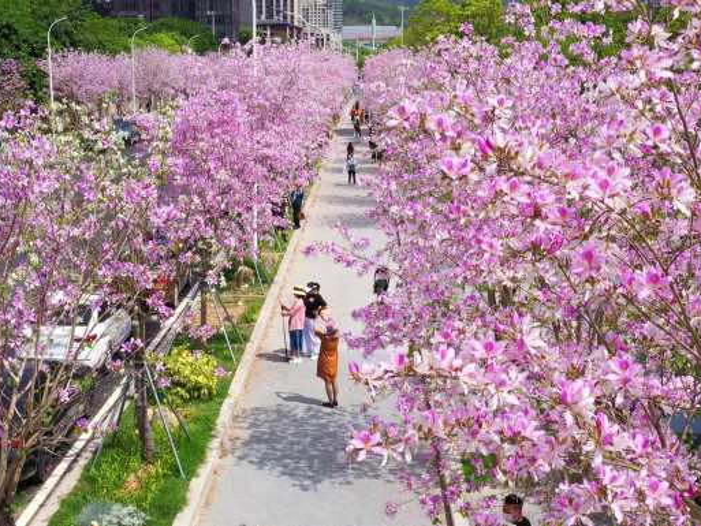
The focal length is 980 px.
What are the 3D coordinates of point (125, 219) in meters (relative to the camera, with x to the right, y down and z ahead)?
(-2.53, -0.49, 10.89)

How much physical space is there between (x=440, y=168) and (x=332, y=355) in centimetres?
976

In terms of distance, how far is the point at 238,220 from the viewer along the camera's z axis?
17740 millimetres

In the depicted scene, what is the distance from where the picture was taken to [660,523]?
5372 millimetres

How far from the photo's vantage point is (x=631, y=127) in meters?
5.42

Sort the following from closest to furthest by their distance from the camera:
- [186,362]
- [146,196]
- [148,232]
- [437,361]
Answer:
[437,361], [146,196], [148,232], [186,362]

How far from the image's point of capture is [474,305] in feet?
28.8

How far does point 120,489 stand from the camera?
11.6 meters

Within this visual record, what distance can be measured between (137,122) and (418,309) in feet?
27.1

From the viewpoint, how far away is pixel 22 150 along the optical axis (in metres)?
9.47

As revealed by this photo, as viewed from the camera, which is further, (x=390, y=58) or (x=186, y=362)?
(x=390, y=58)

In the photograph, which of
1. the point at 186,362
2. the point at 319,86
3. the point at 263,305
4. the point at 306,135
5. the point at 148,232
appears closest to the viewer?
the point at 148,232

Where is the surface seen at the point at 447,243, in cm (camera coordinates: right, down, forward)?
(94, -18, 953)

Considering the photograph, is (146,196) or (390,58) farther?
(390,58)

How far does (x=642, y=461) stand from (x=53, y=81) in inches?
2690

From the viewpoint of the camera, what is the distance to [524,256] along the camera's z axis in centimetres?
518

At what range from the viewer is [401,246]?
12.0m

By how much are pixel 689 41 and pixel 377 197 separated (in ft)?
37.6

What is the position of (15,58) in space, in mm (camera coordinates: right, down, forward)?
(-20672, -12665, 59743)

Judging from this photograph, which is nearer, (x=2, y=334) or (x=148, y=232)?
(x=2, y=334)

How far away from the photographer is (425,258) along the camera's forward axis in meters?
10.9

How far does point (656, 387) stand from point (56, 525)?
7212 millimetres

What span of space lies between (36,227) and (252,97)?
43.3ft
